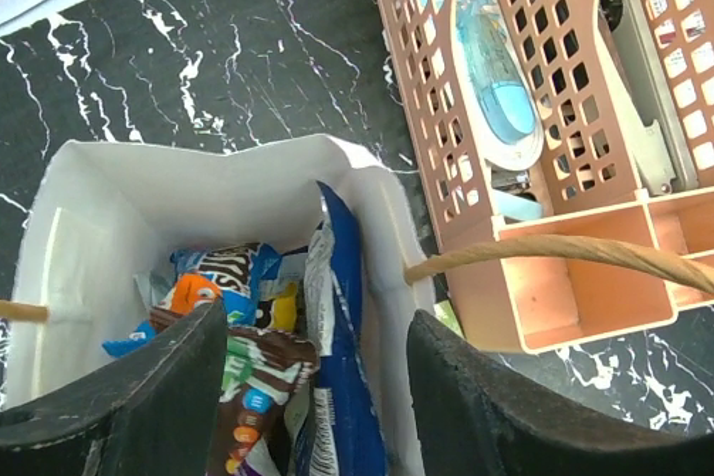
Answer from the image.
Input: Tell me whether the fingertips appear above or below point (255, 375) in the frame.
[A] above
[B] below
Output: [A] above
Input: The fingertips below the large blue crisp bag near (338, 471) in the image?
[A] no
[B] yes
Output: [A] no
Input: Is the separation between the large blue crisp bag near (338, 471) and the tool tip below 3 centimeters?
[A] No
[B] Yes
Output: [A] No
